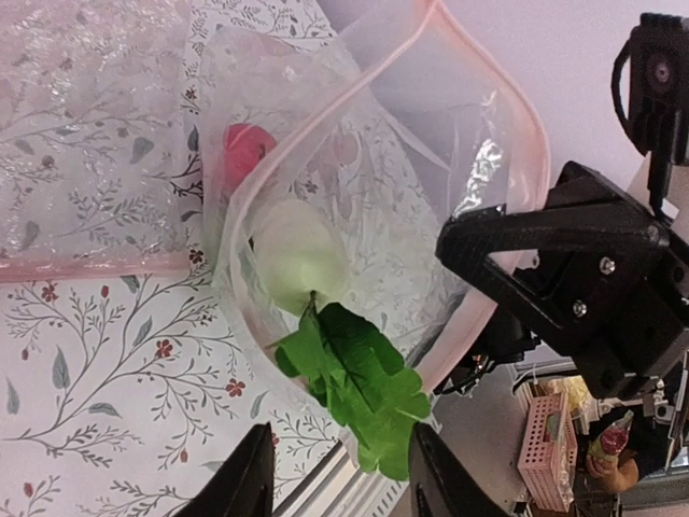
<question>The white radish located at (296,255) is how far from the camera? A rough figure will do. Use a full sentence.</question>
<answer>From the lens, the white radish located at (296,255) is about 189 millimetres away.</answer>
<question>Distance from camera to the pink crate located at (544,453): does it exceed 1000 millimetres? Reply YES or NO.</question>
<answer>NO</answer>
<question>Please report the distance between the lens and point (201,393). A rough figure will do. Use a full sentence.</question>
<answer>From where the picture was taken, point (201,393) is about 279 millimetres away.</answer>
